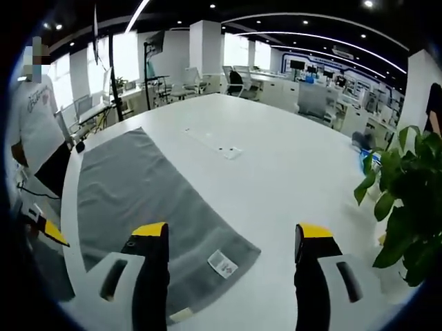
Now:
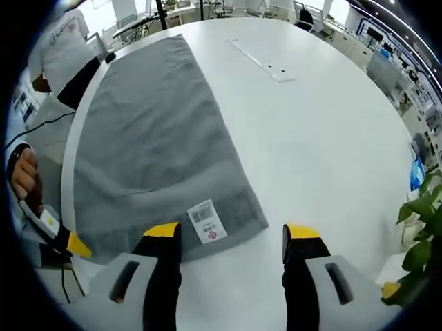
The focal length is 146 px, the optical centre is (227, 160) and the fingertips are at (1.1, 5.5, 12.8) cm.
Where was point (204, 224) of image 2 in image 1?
[220, 266]
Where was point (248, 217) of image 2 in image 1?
[246, 251]
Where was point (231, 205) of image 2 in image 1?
[231, 248]
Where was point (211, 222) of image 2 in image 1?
[225, 263]
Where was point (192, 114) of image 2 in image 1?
[182, 201]
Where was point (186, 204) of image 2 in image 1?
[203, 258]
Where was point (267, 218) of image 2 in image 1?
[258, 247]
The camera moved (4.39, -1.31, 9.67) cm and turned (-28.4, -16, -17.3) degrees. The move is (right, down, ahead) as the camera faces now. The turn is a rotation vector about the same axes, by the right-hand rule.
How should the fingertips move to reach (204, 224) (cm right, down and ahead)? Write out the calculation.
Match in image 1: (220, 266)
Lens distortion: too large to triangulate
Depth by eye ≈ 15.3 cm
Right of the camera ≈ -2.7 cm
Down from the camera ≈ 7.3 cm
Offset = (right, down, depth) − fingertips = (-2.7, 7.3, 15.3) − (1.1, 5.5, 12.8) = (-3.8, 1.8, 2.5) cm
Is that point where the fingertips would close? no
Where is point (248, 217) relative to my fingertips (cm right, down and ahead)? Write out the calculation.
Match in image 1: (246, 251)
Lens distortion: too large to triangulate
Depth by eye ≈ 15.6 cm
Right of the camera ≈ 2.4 cm
Down from the camera ≈ 6.5 cm
Offset = (right, down, depth) − fingertips = (2.4, 6.5, 15.6) − (1.1, 5.5, 12.8) = (1.3, 1.0, 2.8) cm
Is that point where the fingertips would close? no
